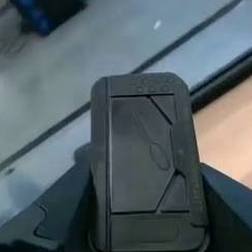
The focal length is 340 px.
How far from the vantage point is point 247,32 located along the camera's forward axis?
173.3 centimetres

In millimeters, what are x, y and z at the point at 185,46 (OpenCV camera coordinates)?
(321, -434, 1868)

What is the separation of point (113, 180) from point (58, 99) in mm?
2040

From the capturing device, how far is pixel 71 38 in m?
2.52

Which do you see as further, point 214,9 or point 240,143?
point 214,9

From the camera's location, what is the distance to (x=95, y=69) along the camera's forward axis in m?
2.11

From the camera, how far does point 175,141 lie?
0.10 m

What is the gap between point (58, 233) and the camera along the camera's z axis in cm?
6.2

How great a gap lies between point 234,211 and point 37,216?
0.137 ft

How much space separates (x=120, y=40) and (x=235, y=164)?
1.96 metres

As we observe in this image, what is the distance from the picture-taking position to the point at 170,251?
0.08 meters

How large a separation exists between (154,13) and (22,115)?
1089 mm

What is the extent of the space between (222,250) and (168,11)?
7.302 ft

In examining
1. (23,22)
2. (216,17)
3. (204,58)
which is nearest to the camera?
(204,58)

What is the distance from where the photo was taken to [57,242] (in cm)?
6.0

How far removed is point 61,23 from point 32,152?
131.8cm

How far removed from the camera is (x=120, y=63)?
2034 mm

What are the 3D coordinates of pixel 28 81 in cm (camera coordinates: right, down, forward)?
(-70.2, -32.4, 238.6)

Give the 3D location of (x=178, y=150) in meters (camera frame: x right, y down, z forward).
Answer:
(0.014, 0.007, 0.095)

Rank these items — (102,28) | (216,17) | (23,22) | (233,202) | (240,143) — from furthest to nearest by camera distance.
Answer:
(23,22) → (102,28) → (216,17) → (240,143) → (233,202)

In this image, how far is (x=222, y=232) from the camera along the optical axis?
3.19 inches

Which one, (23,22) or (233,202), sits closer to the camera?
(233,202)

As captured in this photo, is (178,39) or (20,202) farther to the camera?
(178,39)
